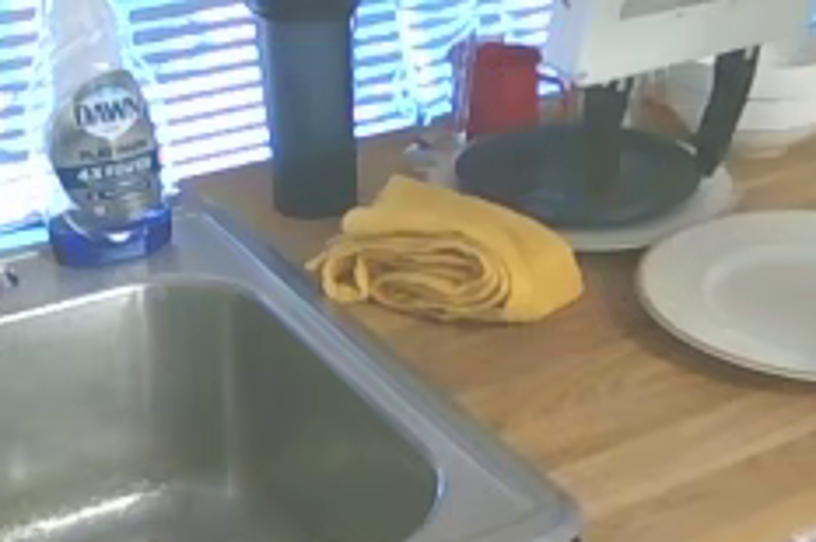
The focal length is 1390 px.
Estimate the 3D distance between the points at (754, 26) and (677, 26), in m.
0.07
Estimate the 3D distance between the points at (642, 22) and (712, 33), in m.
0.06
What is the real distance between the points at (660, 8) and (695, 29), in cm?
3.7
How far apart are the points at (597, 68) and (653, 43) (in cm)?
4.3
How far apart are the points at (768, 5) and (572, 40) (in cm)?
15.5
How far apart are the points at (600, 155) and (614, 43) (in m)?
0.09
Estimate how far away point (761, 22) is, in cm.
88.8
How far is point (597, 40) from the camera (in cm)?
81.9
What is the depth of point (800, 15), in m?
0.90
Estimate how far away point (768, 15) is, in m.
0.89
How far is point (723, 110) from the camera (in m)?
0.92
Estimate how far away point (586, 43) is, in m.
0.81
